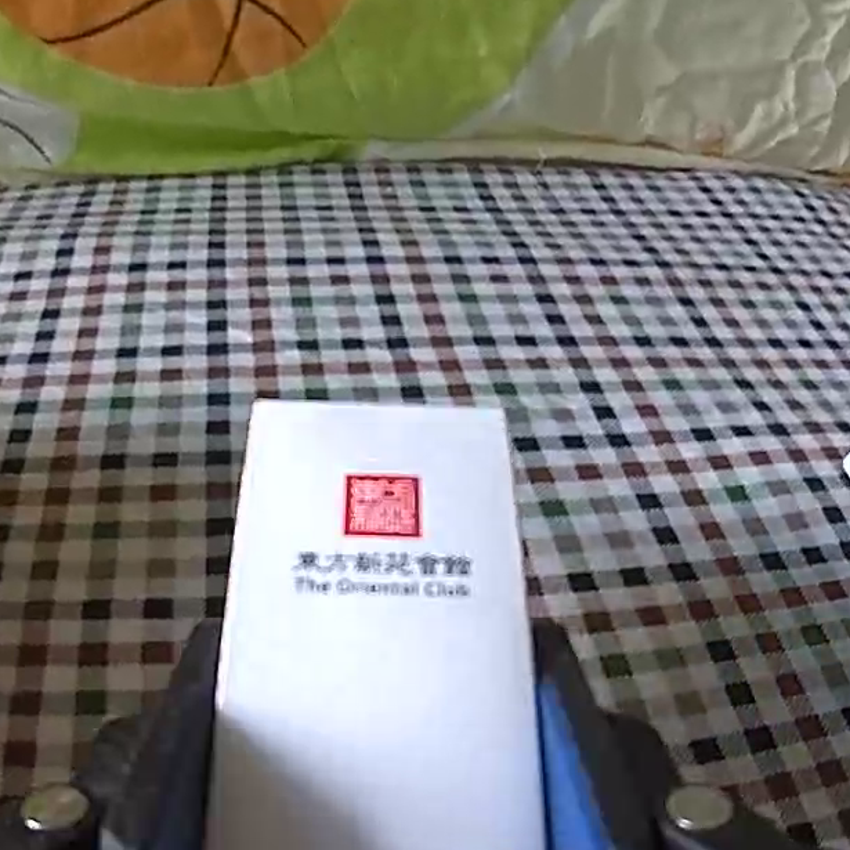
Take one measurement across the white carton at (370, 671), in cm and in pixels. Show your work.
Actual size ≈ 3.9 cm
Opposite edges: (219, 671), (531, 671)
Size in the image = 531 − 219 = 312 px
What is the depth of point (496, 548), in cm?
11.5
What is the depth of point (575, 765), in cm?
8.7
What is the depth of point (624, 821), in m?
0.076
